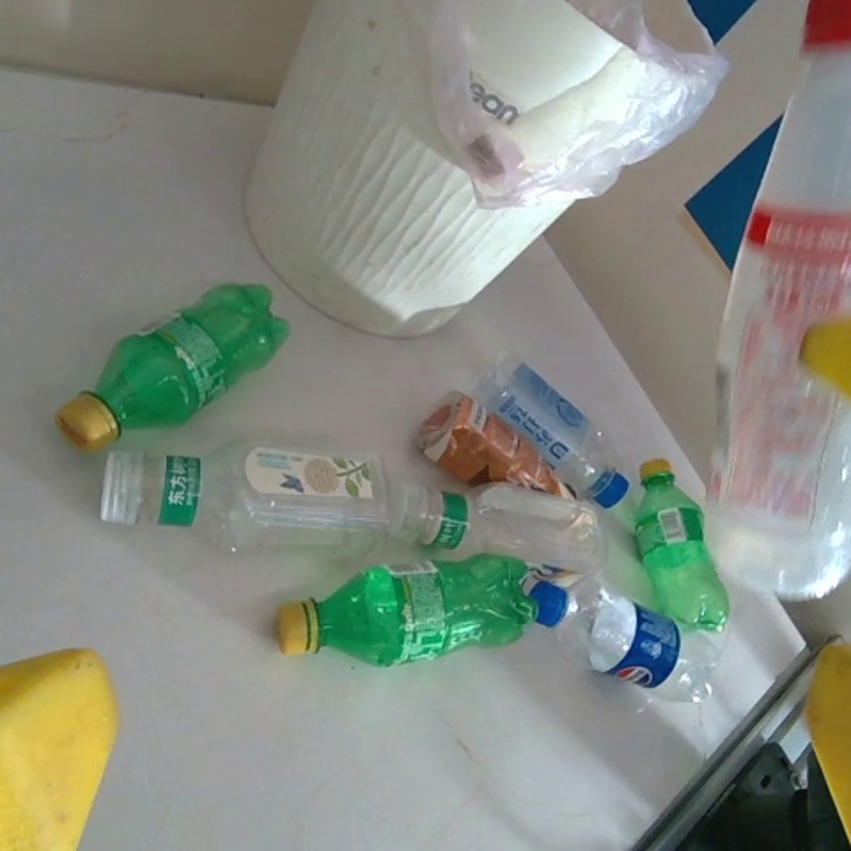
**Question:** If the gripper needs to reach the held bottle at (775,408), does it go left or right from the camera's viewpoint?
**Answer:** Right

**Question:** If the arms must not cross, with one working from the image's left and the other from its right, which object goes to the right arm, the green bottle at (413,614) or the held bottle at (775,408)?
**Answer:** The held bottle

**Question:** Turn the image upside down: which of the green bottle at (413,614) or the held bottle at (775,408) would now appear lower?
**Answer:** The held bottle

